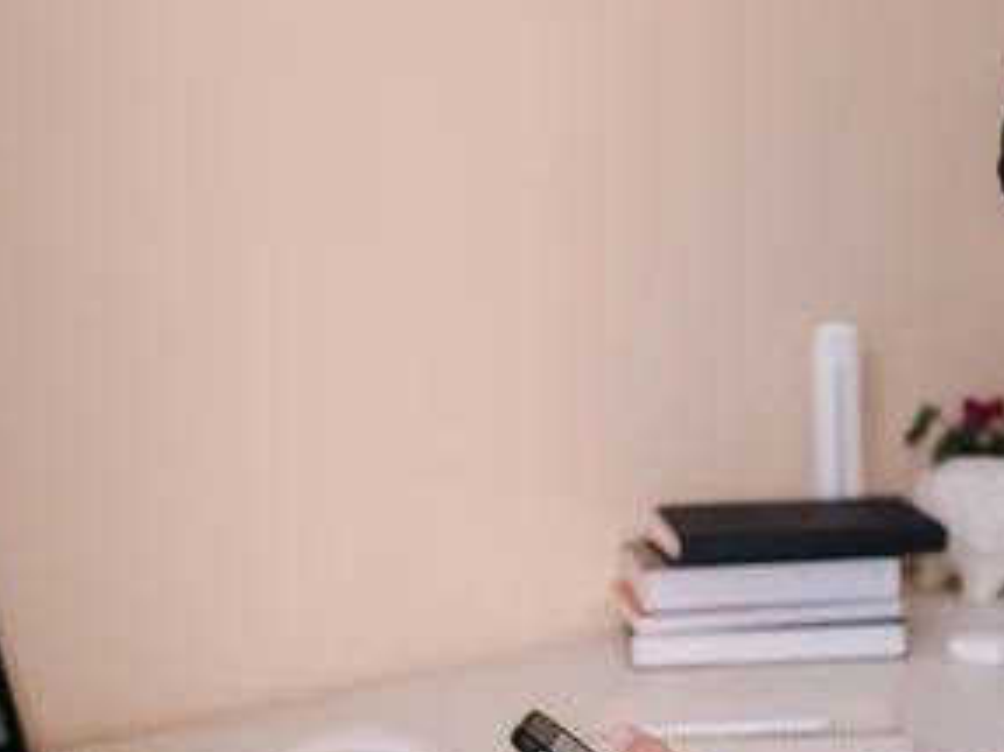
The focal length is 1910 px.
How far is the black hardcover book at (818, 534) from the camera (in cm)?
152.3
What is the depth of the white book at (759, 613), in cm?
153.4
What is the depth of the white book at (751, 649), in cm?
153.0
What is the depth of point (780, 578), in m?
1.524
